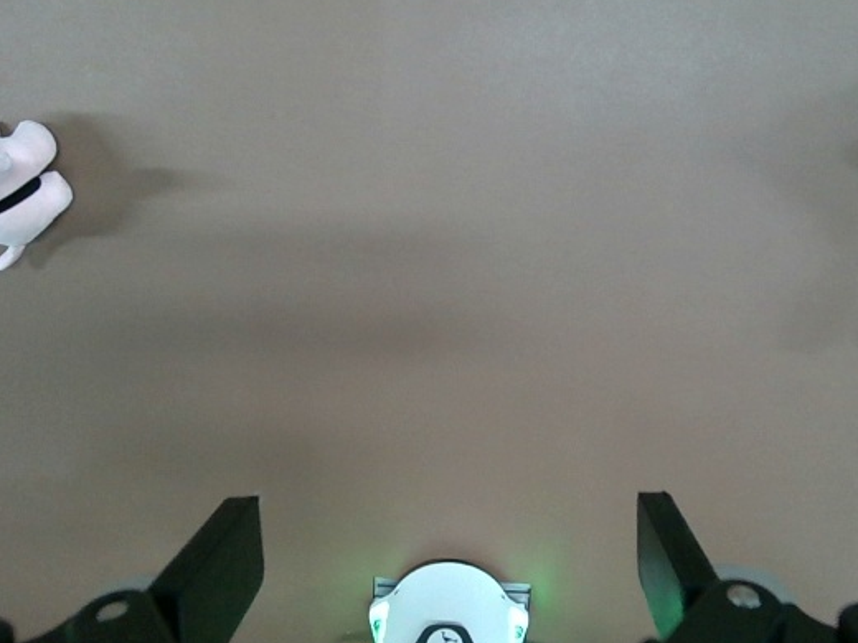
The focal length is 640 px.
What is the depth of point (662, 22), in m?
0.604
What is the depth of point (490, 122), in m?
0.626
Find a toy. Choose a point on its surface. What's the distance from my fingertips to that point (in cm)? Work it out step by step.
Where the fingertips would meet: pixel (450, 503), depth ~ 16.4 cm
Toy: pixel (10, 201), depth ~ 57.9 cm
Ahead = object depth - fingertip depth = 57.9 - 16.4 = 41.5 cm
Right of the fingertips ~ -43.0 cm
Down from the fingertips ~ -12.3 cm
Total distance = sqrt(ahead**2 + right**2 + down**2) = sqrt(41.5**2 + (-43.0)**2 + (-12.3)**2) = 61.0 cm
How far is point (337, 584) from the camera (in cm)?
75.2
